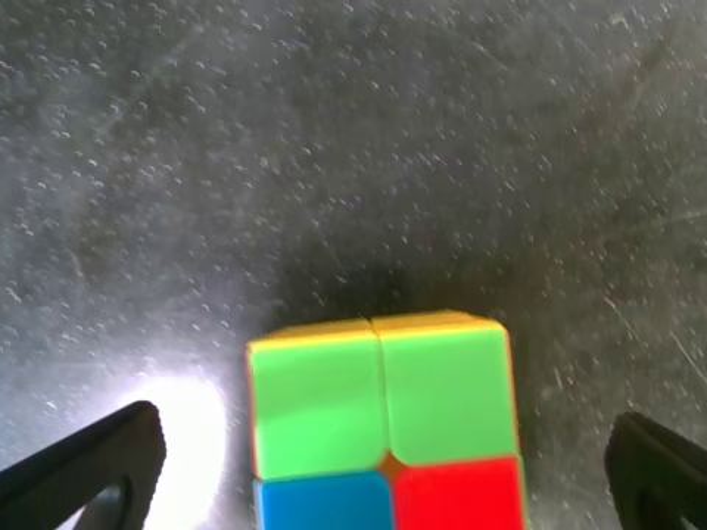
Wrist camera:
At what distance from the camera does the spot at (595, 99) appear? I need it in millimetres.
Approx. 149 mm
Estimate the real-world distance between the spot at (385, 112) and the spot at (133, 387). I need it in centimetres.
Approx. 11.0 cm
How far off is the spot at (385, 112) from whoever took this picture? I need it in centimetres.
Approx. 14.9 cm
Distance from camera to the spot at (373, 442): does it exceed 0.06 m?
Yes
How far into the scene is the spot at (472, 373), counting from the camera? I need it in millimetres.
Approx. 91 mm
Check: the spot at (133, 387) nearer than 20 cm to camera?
Yes
